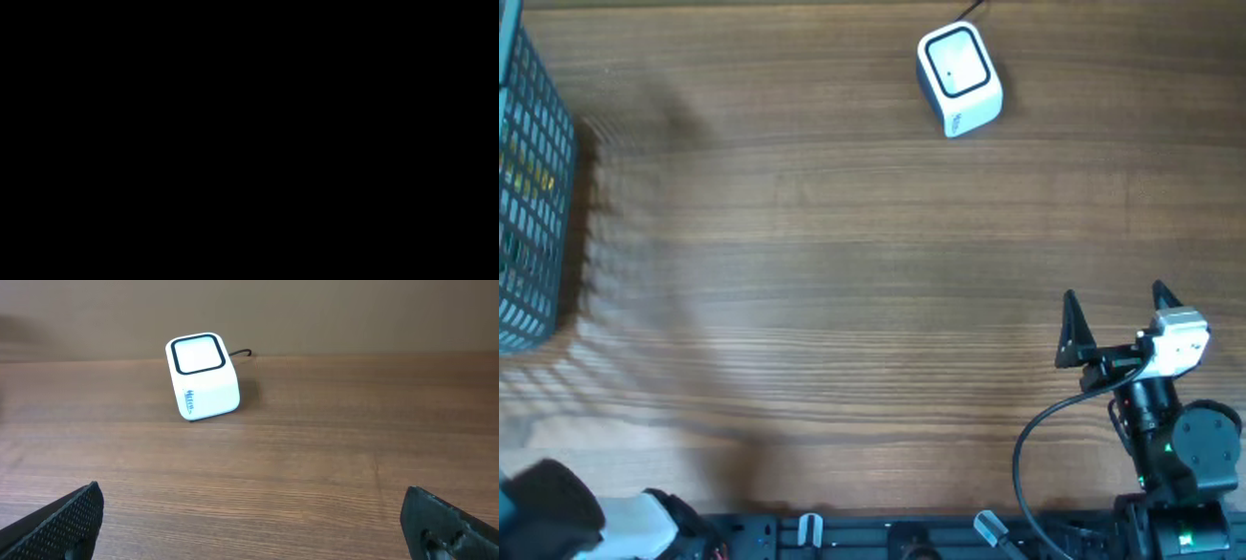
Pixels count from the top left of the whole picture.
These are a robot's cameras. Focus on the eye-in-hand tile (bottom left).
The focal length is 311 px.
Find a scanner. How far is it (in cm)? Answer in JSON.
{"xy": [203, 377], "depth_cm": 42.9}
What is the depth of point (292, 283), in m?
0.550
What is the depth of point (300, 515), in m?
0.289
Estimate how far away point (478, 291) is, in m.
0.511
